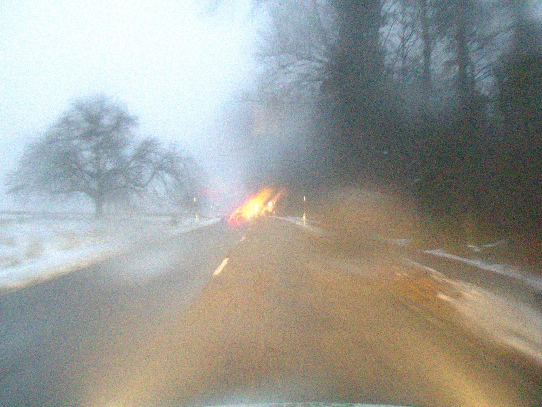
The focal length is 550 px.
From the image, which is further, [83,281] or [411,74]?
[411,74]

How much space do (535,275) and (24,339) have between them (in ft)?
34.5

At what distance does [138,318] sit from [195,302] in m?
1.44

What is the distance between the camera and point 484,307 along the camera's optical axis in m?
8.07

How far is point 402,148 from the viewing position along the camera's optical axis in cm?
2598

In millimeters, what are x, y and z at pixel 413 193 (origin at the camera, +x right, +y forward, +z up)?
(6949, 26572, 489)

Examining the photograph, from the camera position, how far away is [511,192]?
17.0 metres

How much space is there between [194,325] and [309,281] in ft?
15.6

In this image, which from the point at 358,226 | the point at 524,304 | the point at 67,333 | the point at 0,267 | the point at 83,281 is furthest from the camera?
the point at 358,226

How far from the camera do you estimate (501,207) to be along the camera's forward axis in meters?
18.5

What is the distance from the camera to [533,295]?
31.5ft

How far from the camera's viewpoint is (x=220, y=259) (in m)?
15.5

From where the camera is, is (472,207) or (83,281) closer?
(83,281)

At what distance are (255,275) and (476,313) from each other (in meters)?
5.65

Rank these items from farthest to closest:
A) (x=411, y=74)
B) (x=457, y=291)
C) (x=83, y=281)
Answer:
(x=411, y=74)
(x=83, y=281)
(x=457, y=291)

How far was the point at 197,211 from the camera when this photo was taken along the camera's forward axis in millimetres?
45530

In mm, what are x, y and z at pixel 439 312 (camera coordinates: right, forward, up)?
(2557, 8225, -1567)

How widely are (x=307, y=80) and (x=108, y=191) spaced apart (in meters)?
24.8

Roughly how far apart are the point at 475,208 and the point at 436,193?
5.98 ft

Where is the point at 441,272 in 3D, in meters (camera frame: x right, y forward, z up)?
(3.96, 12.64, -1.53)

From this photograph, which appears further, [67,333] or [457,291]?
[457,291]

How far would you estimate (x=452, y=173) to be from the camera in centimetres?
2151

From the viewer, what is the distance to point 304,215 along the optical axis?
4618 centimetres
